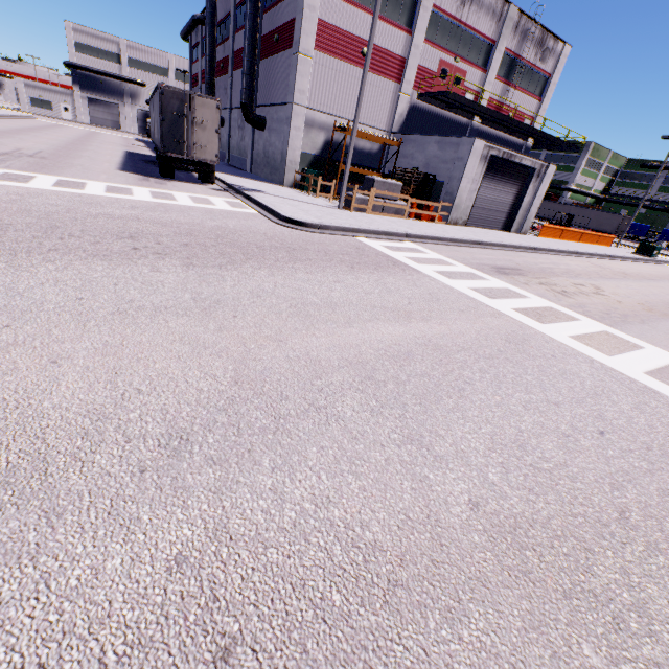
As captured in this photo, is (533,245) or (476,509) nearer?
(476,509)

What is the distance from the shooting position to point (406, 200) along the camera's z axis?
21516 mm

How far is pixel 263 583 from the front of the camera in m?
2.01

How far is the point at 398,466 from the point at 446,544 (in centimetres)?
71

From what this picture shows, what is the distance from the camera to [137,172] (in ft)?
56.4

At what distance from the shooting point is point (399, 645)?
1.87m

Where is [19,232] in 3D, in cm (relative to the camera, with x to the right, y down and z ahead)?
(-607, -196, 644)

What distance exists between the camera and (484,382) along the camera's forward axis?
15.5 feet

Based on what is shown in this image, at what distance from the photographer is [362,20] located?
820 inches

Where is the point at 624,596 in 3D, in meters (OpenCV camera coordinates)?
(2.05, 1.85, 2.37)

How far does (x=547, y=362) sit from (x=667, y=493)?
8.65ft

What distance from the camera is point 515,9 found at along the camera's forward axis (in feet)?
82.4

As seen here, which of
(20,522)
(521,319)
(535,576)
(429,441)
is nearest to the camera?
(20,522)

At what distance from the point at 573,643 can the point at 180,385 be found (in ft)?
11.9

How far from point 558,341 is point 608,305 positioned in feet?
18.8

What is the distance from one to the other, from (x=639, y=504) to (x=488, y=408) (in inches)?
61.1

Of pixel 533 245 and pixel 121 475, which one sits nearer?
pixel 121 475

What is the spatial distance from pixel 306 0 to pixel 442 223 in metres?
14.7

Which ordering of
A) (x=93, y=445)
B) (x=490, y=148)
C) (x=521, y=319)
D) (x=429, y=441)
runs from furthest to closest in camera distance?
1. (x=490, y=148)
2. (x=521, y=319)
3. (x=429, y=441)
4. (x=93, y=445)

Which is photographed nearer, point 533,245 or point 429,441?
point 429,441

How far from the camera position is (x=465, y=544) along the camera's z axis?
98.0 inches

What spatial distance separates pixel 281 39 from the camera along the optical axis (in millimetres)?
22109

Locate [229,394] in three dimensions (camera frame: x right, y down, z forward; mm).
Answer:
(-1088, 622, 3463)
